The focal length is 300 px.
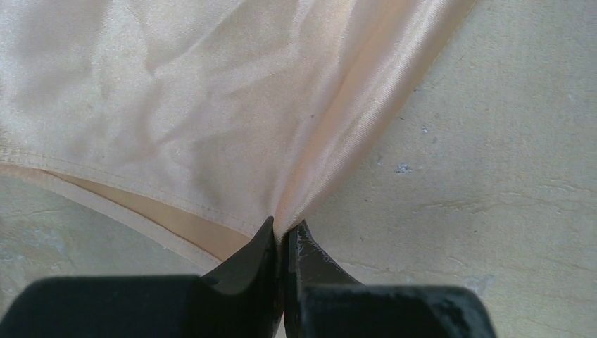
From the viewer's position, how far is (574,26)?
148 millimetres

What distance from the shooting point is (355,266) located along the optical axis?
0.169 meters

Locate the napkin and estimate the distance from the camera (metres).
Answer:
(212, 105), 0.149 metres

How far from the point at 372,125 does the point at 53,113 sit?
15.6 centimetres

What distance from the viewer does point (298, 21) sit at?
0.142 metres

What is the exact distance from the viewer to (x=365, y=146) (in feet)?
0.492

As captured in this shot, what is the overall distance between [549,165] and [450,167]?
55 mm

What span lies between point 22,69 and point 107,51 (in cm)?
4.1

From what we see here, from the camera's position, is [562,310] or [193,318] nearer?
[193,318]

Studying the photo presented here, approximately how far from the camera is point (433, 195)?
0.163 metres

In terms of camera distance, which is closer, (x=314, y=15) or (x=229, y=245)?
(x=314, y=15)

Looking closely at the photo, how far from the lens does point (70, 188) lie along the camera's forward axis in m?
0.155

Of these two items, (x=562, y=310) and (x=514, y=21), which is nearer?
(x=514, y=21)

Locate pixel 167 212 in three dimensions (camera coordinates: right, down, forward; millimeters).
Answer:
(-71, 21, 159)

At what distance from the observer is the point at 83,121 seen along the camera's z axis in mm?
148

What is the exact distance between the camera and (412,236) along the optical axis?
167 millimetres

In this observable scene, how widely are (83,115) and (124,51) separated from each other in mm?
38

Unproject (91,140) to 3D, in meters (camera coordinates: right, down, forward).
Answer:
(-0.106, -0.016, 0.150)
